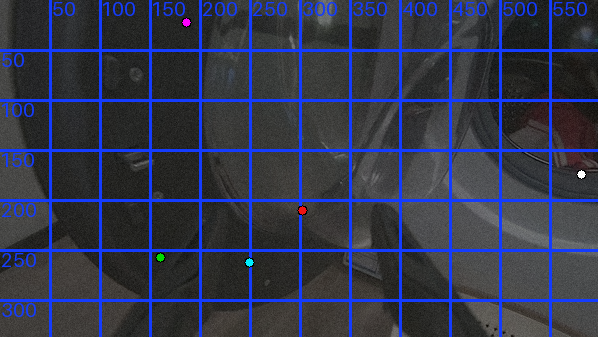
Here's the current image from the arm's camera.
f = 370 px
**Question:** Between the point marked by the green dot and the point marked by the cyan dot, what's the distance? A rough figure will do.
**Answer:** Around 0.10 meters, point to point.

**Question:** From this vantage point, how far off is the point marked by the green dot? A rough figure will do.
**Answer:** The point marked by the green dot sits about 0.26 meters away.

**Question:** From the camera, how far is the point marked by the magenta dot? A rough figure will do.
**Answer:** 0.21 meters from the camera.

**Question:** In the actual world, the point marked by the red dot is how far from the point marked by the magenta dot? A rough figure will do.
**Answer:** The distance is about 0.15 meters.

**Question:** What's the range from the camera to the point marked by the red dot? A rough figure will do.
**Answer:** Its depth is about 0.28 meters.

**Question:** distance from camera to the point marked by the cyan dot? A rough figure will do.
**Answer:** I'd estimate 0.34 meters.

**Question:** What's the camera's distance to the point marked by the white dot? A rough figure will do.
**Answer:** I'd estimate 0.51 meters.

